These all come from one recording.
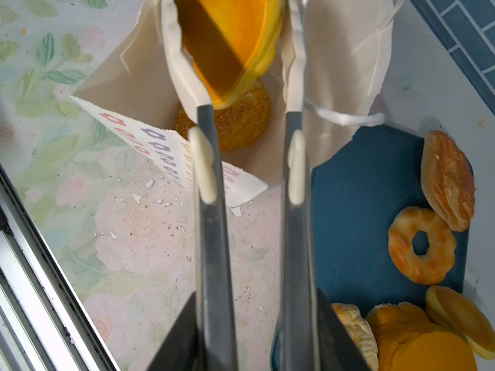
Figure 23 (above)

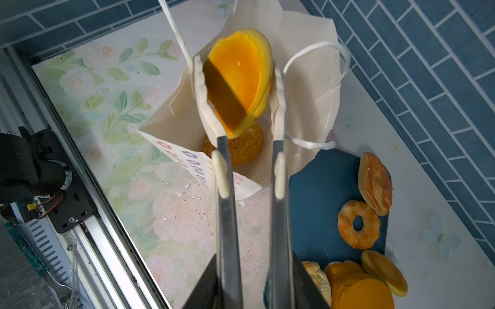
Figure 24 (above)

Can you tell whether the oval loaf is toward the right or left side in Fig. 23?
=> right
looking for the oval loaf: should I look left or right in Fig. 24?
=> right
